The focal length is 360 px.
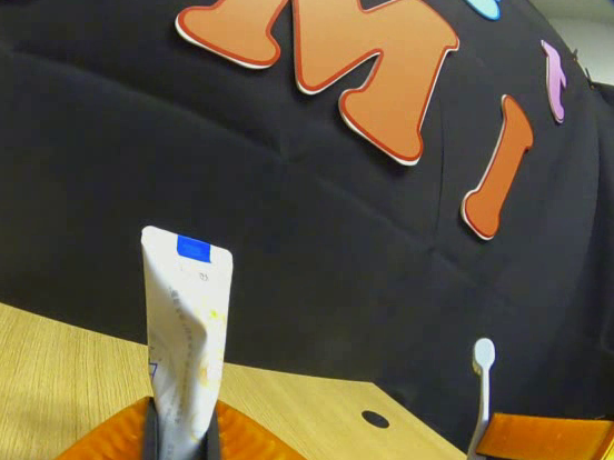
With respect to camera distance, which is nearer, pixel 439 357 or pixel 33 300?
pixel 33 300

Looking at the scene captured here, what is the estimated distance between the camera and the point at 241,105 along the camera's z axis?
37.5 cm

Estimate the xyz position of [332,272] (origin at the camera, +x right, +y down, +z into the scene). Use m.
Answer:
(0.037, 0.066, 0.499)

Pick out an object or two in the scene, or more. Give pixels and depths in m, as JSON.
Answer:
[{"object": "white toothpaste tube", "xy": [186, 333], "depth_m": 0.114}]

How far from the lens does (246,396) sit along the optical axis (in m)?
0.406

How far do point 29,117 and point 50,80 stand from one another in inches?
2.03

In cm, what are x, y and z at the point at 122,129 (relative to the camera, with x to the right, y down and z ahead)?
(-18.3, -12.4, 32.1)

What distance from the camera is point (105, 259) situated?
0.346m

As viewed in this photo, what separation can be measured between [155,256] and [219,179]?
281mm

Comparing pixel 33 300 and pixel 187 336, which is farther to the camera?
pixel 33 300

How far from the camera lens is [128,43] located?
29.9 centimetres

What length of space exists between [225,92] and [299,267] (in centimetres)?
26.3

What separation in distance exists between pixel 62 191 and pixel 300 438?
1.394 feet

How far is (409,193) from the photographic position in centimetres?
52.5

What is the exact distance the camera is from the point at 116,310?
367 millimetres

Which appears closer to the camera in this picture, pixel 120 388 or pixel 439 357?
pixel 120 388

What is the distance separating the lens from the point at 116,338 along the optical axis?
37.5 cm

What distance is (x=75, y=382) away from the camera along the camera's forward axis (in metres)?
0.257
